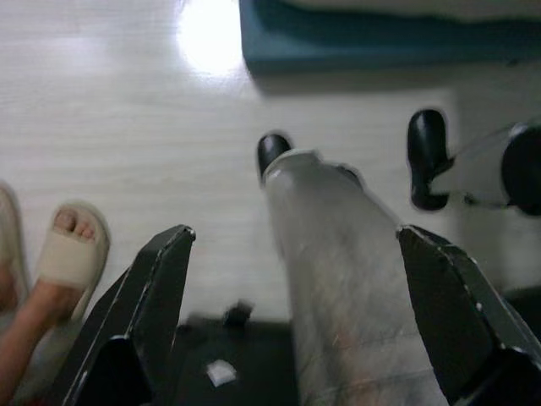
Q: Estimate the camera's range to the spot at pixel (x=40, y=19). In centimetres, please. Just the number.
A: 61.0
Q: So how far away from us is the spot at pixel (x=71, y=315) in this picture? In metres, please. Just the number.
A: 0.691
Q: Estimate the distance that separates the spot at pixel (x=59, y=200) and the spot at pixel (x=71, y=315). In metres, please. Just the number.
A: 0.235
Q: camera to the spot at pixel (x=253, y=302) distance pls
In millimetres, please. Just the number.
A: 702
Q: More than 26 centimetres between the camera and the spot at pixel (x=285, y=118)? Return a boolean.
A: true
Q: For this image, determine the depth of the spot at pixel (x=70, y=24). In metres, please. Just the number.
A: 0.610
